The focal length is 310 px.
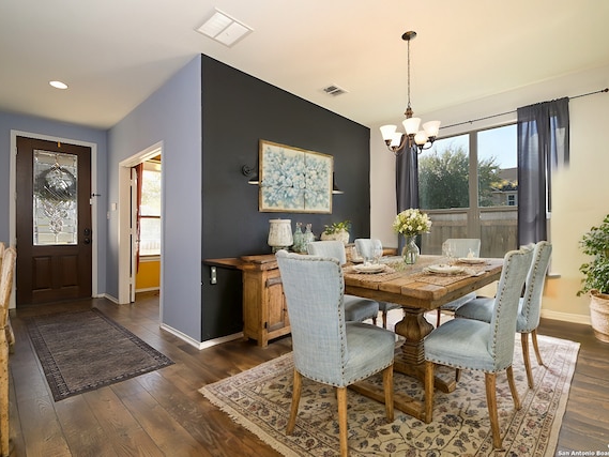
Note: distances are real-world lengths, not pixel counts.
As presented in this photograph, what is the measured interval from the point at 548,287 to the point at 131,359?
14.8 ft

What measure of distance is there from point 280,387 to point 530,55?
3.84 m

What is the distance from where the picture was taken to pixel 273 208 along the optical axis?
3667 mm

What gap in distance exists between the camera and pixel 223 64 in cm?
320

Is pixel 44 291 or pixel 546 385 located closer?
pixel 546 385

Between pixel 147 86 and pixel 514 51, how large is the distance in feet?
13.0

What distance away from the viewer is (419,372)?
221 cm

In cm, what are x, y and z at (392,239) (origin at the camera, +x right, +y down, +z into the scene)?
(142, 17, 500)

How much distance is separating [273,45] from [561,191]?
11.6ft

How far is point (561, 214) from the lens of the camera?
354 cm

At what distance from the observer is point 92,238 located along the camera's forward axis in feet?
17.2

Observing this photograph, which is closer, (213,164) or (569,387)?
(569,387)

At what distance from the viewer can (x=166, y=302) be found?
354cm

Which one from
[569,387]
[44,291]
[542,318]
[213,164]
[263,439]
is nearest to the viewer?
[263,439]

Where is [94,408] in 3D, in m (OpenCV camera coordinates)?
(-1.32, 1.13, 2.01)

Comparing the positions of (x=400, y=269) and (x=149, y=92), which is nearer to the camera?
(x=400, y=269)

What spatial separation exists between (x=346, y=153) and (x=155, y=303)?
371cm

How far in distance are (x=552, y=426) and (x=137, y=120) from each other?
5.13 metres

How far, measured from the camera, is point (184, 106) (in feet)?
10.8

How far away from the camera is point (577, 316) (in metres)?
3.48

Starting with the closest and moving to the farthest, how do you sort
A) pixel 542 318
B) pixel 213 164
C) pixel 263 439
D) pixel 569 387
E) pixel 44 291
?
1. pixel 263 439
2. pixel 569 387
3. pixel 213 164
4. pixel 542 318
5. pixel 44 291

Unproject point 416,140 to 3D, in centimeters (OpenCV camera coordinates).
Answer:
(102, -79, 279)

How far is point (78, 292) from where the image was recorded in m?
5.14
